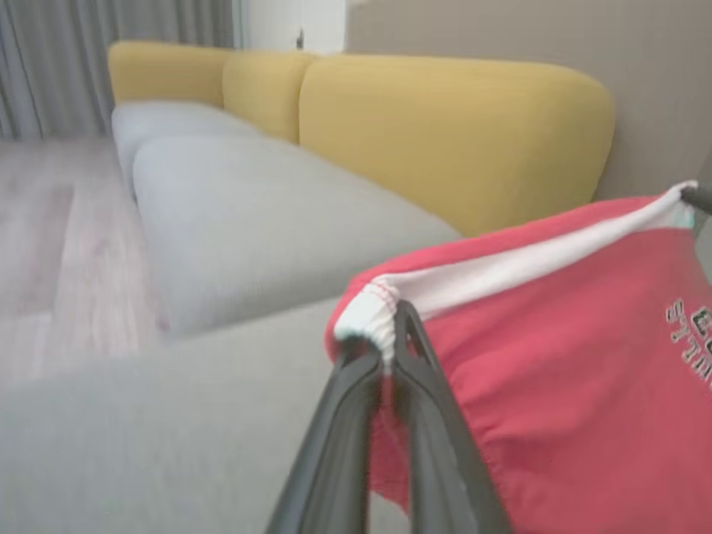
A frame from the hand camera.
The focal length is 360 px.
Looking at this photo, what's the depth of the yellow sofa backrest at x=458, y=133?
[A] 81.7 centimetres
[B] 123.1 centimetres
A
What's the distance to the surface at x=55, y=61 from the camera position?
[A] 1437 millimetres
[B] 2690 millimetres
B
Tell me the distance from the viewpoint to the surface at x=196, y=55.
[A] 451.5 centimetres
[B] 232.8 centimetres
B
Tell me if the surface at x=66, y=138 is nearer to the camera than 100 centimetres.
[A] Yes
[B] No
B
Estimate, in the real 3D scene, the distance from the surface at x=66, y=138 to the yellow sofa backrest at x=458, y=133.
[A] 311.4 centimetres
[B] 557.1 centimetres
A
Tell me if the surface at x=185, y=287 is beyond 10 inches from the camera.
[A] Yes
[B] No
A
